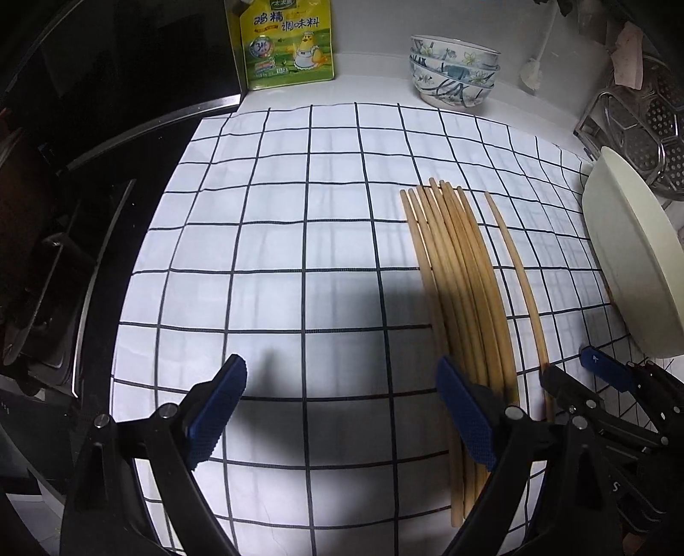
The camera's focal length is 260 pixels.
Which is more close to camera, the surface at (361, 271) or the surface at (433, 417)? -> The surface at (433, 417).
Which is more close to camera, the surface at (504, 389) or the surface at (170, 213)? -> The surface at (504, 389).
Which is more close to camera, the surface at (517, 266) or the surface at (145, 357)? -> The surface at (145, 357).
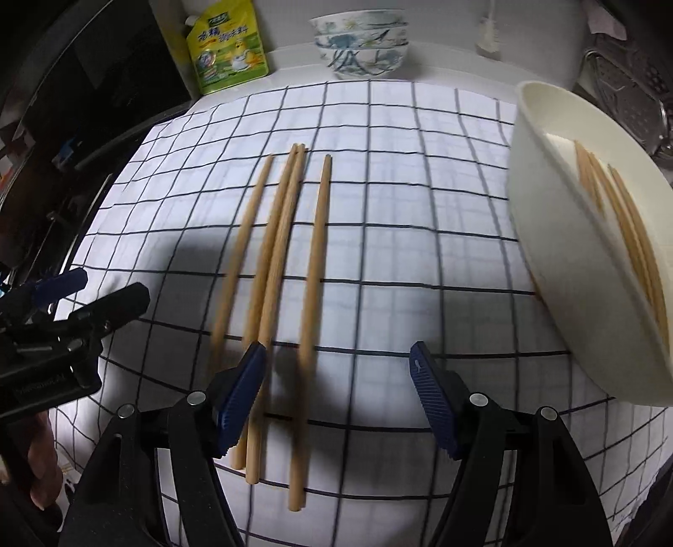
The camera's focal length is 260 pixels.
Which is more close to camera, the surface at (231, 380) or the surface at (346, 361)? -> The surface at (231, 380).
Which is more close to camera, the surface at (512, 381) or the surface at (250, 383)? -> The surface at (250, 383).
